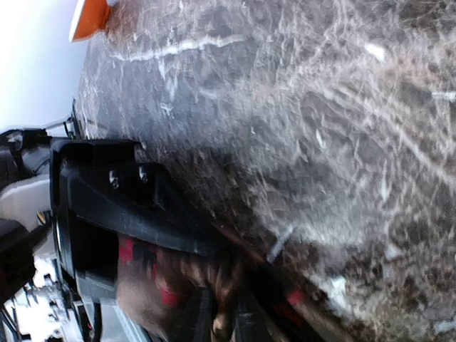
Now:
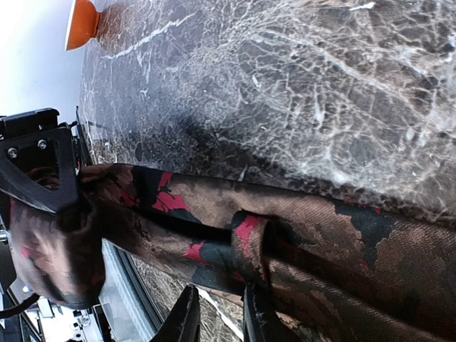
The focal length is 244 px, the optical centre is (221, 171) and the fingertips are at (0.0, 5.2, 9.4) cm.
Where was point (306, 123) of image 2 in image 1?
[369, 197]
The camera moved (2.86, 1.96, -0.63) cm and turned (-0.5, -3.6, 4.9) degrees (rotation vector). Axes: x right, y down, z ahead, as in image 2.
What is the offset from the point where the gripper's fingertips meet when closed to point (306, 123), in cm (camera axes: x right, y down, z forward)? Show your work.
Match in image 1: (369, 197)
Lens distortion: too large to triangulate
Estimated depth ~ 7.7 cm
Right of the camera = (x - centre x) * depth / focal length = (306 - 221) * 7.7 / 244 = 2.7 cm
Down from the camera = (y - centre y) * depth / focal length = (123 - 171) * 7.7 / 244 = -1.5 cm
From the fingertips = (right, down, depth) - fingertips = (2.7, -1.5, 7.7) - (0.0, 5.2, 9.4) = (2.7, -6.7, -1.7) cm
Is that point where the fingertips would close? no
